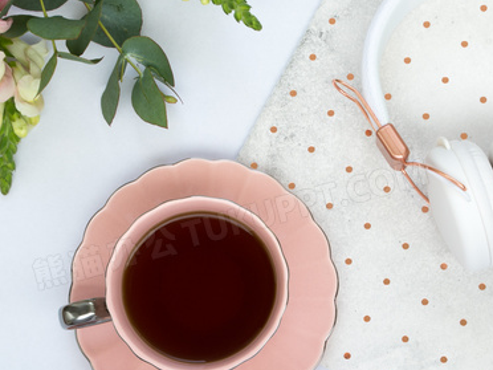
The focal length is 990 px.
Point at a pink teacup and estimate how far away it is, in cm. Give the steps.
Position in the image: (191, 287)
Edges: (64, 321), (286, 263)
Size in the image = sqrt((286 - 64)**2 + (321 - 263)**2) = 229 px
True size ~ 12.9 cm
Distance from the camera = focal length * true size / size in the image = 990 * 12.9 / 229 = 55.8 cm
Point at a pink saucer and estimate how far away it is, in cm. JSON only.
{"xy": [273, 356], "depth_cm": 57.1}
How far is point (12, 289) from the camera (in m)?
0.603
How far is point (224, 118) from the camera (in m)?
0.597
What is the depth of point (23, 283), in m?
0.603
